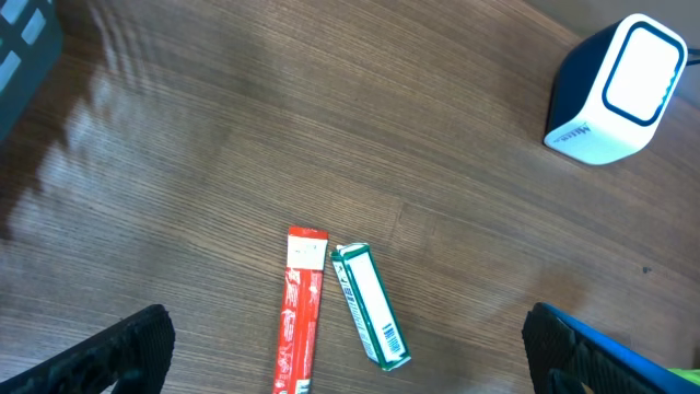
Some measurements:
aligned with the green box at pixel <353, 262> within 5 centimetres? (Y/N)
N
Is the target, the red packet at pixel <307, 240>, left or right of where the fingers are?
left
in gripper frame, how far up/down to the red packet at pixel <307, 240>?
down by 8.6 centimetres
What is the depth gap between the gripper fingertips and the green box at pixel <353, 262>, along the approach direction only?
approximately 15.0 centimetres
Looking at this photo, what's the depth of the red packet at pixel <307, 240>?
approximately 28.9 centimetres
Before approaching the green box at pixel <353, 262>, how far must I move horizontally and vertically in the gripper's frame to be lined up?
right by 0.3 centimetres, down by 9.0 centimetres
